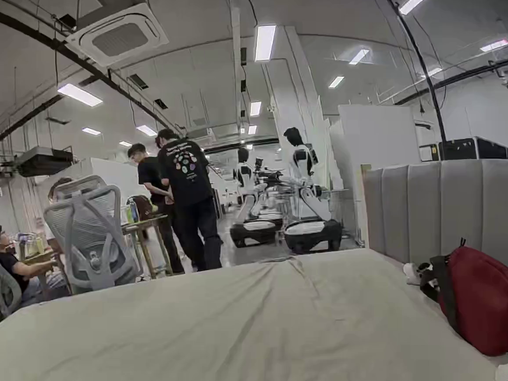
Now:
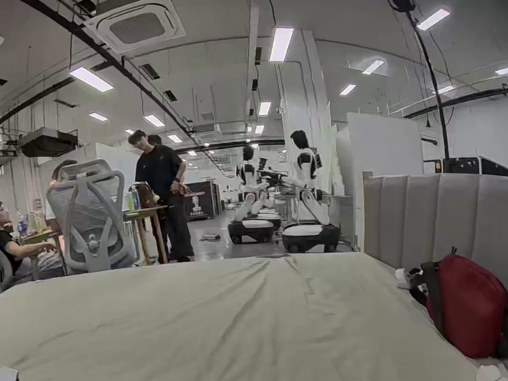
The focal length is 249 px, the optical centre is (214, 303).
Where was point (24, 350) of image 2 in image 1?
[31, 378]
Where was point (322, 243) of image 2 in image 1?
[326, 239]
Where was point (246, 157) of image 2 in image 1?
[241, 159]
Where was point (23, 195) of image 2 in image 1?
[23, 215]
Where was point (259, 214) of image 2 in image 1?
[260, 215]
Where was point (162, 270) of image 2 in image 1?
[165, 283]
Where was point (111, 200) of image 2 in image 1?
[109, 215]
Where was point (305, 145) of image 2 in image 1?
[299, 142]
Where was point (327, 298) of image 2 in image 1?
[335, 302]
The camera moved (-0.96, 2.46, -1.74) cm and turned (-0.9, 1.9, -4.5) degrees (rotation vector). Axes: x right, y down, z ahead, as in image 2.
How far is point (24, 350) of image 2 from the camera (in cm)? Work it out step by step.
Match in image 1: (31, 378)
Lens distortion: too large to triangulate
Depth ≈ 50.8 cm
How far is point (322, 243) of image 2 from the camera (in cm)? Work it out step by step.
Match in image 1: (326, 239)
Lens distortion: too large to triangulate
Depth ≈ 268.6 cm
